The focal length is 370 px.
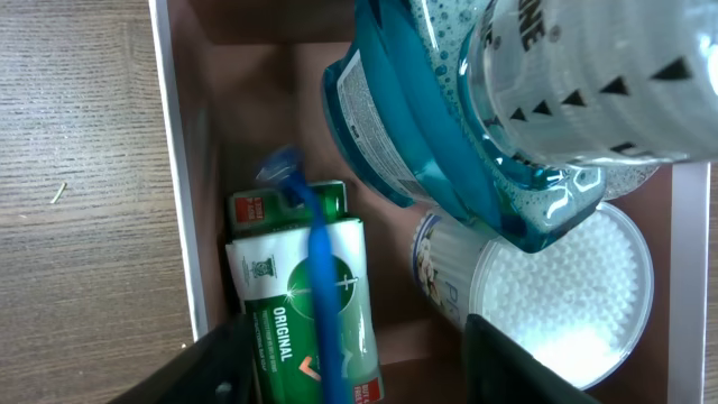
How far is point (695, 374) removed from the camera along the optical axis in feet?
0.49

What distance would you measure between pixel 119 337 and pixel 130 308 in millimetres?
16

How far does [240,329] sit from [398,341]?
152mm

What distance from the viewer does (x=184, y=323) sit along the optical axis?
194mm

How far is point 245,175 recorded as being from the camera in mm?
193

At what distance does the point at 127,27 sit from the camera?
0.18 metres

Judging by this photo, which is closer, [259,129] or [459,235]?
[459,235]

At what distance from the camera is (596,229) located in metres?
0.14

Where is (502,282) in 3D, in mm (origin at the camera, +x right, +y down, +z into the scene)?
(55, 30, 139)

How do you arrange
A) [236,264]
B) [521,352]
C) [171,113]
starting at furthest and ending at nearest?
[236,264] > [171,113] > [521,352]

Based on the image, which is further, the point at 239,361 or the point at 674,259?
the point at 674,259

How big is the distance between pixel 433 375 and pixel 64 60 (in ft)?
0.82

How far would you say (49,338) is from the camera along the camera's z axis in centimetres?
18.1

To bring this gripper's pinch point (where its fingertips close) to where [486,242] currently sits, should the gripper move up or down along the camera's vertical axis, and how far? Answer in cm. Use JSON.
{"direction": "up", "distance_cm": 1.9}

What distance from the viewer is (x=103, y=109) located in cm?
17.8

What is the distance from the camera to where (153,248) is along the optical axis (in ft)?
0.62

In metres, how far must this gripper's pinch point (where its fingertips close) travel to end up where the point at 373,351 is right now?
0.08

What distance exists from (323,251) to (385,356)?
10.4cm

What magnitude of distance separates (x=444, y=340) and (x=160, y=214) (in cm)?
17.8

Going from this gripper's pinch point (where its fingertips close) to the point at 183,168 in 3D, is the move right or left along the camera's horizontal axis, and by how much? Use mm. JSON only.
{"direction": "left", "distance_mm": 49}

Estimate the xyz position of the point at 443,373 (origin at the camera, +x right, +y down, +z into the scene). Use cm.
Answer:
(4.9, 9.8, 20.9)

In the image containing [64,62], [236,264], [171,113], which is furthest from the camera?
[64,62]

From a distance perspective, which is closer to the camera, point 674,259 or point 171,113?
point 171,113

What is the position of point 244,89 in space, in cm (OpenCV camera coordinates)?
(-6.0, -5.9, 18.9)

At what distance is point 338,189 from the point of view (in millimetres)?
164

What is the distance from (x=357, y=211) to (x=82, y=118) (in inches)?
5.72

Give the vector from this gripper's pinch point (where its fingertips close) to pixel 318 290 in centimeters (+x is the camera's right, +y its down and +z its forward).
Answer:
(-1.6, 0.2, 5.4)
